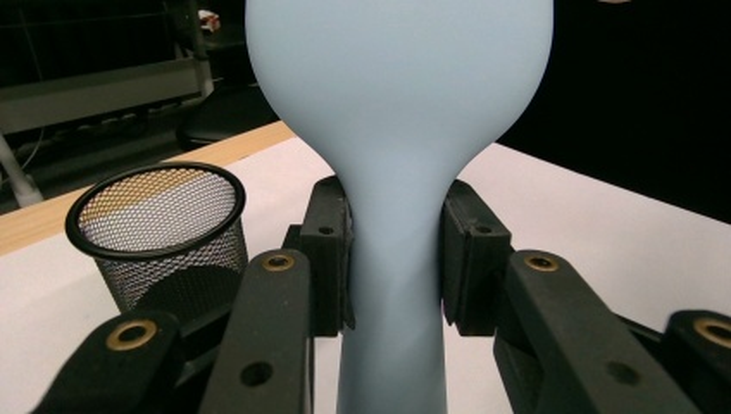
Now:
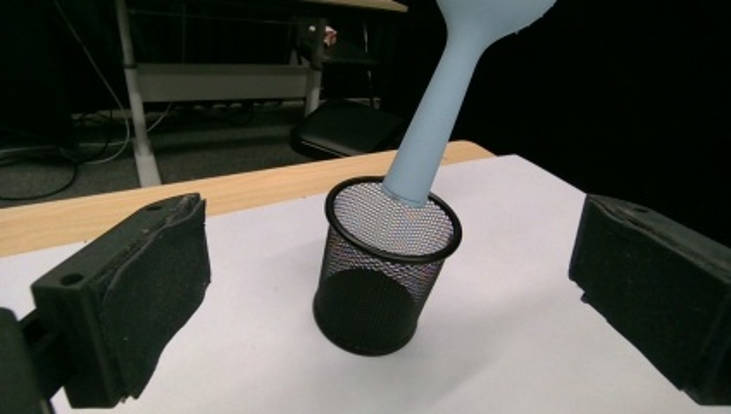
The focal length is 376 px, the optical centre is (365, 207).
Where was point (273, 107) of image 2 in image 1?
[172, 110]
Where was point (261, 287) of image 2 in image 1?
[65, 319]
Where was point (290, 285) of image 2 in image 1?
[105, 307]
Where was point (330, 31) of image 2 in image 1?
[210, 16]
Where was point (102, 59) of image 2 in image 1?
out of view
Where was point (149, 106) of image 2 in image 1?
[15, 137]
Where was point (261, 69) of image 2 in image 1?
[139, 71]
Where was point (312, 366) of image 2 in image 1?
hidden
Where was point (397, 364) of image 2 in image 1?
hidden
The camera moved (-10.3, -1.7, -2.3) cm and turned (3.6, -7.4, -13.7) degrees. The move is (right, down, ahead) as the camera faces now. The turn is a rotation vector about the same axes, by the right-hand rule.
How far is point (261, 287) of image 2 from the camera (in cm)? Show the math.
Match in image 1: (65, 319)
Lens distortion: small
Without the rotation = (65, 319) rotated by (-3.6, 7.4, 13.7) degrees = (115, 270)
Shift in x = 115 - 261 = -146 px
Pixels from centre = 115 - 365 = -250 px
Depth = (focal length · move right - pixels from centre · move ahead) / shift = (376 · (-10.3) - (-250) · (-2.3)) / (-146) = (-3872.8 - 575) / (-146) = -4447.8 / (-146) = 30.5 cm
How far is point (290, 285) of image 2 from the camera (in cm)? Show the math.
Match in image 1: (105, 307)
Lens distortion: small
Without the rotation = (105, 307) rotated by (-3.6, 7.4, 13.7) degrees = (151, 268)
Shift in x = 151 - 290 = -139 px
Pixels from centre = 151 - 365 = -214 px
Depth = (focal length · move right - pixels from centre · move ahead) / shift = (376 · (-10.3) - (-214) · (-2.3)) / (-139) = (-3872.8 - 492.2) / (-139) = -4365 / (-139) = 31.4 cm
